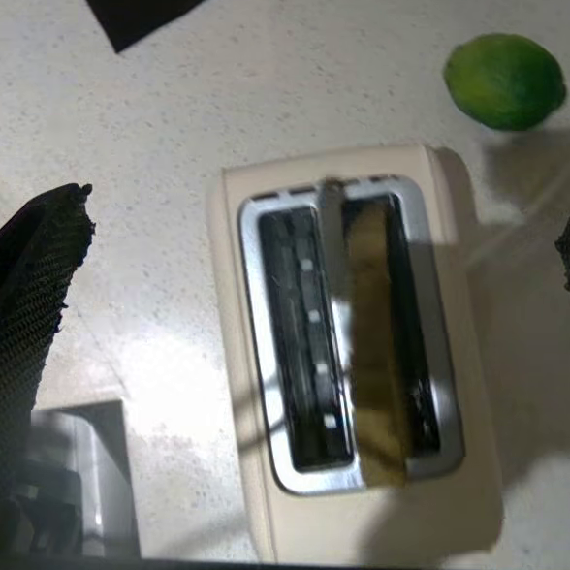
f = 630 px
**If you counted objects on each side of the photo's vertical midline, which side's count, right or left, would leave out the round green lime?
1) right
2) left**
2

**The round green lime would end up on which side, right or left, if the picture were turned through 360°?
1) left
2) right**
2

